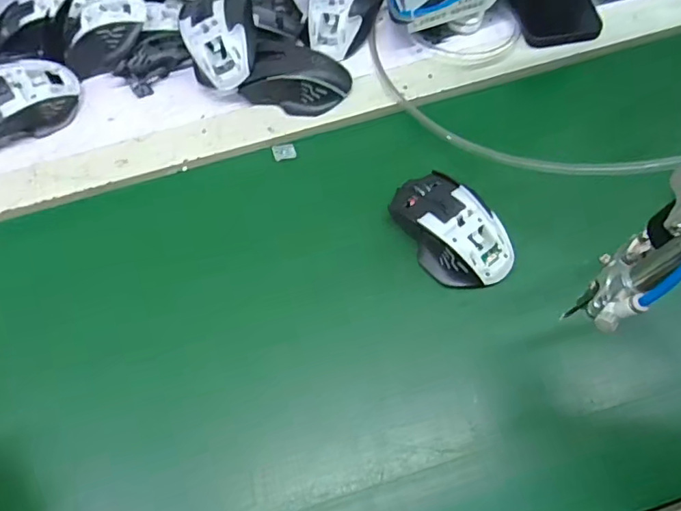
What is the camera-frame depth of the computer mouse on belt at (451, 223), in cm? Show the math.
Edges: (422, 176), (490, 286)
Real size across the line of sight ≈ 10.8 cm
Size in the image = √((490 − 422)² + (286 − 176)²) = 129 px
Focal length ≈ 510 px
Depth = focal length × real size / size in the image = 510 × 10.8 / 129 = 42.7 cm
